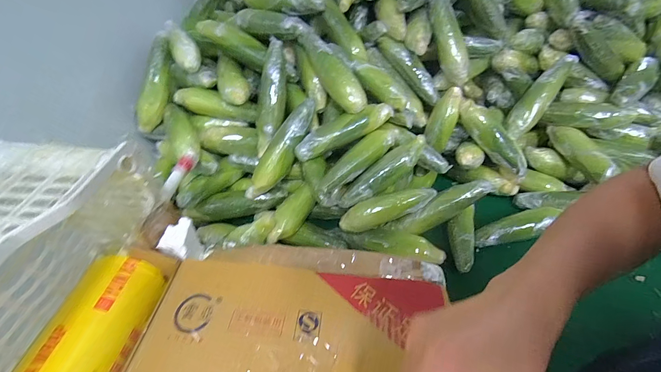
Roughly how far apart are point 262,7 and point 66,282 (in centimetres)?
74.3

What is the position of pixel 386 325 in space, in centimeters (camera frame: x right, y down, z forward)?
(5.9, 14.7, 33.6)

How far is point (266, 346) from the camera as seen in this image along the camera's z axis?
1.072 ft

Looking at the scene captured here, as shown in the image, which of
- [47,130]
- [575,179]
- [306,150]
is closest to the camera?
[306,150]

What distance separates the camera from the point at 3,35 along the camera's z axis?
1.676 meters

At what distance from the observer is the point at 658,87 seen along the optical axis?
76.9cm

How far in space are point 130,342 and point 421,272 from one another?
1.183ft

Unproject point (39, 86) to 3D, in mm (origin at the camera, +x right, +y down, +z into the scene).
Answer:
(-1549, -527, 1690)

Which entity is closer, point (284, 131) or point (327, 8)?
point (284, 131)

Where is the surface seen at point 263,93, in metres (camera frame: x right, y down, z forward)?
(-0.169, -0.235, 0.804)

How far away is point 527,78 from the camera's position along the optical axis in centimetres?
82.8

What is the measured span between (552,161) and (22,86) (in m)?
2.359

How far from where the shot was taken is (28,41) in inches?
67.79

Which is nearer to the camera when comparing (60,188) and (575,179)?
(60,188)

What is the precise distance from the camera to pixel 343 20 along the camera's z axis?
0.828 m

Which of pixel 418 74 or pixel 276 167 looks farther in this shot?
pixel 418 74

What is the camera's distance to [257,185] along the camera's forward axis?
0.725 m

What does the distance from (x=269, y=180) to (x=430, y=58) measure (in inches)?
21.28

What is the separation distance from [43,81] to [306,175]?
1867 millimetres

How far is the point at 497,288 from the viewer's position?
231mm

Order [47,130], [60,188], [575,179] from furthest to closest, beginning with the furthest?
[47,130], [575,179], [60,188]

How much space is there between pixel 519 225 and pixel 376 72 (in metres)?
0.472

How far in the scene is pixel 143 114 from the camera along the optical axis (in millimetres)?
790
